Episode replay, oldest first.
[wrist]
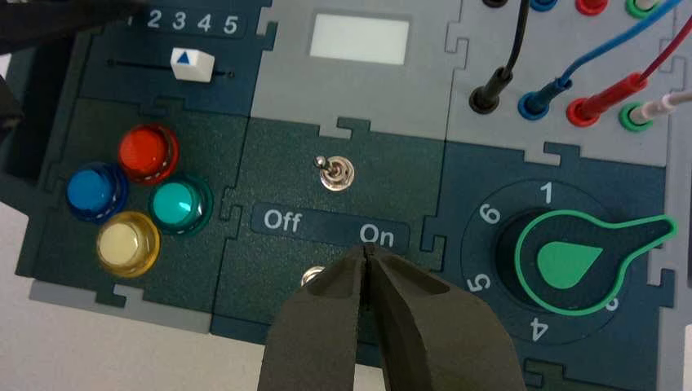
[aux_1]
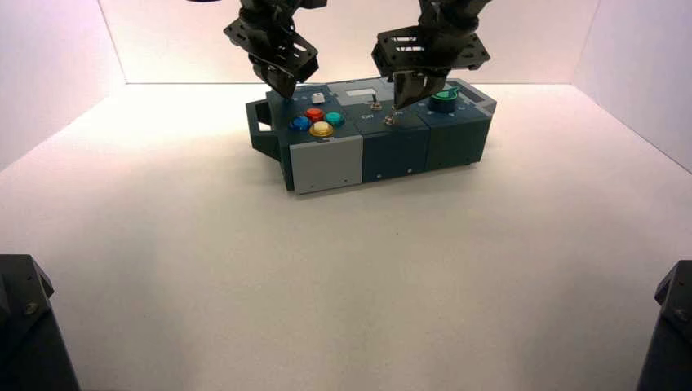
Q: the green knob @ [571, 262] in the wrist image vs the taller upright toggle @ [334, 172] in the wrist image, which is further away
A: Farther: the taller upright toggle
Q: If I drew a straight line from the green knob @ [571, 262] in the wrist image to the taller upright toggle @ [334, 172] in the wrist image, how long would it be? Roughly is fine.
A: Around 4 in, point to point.
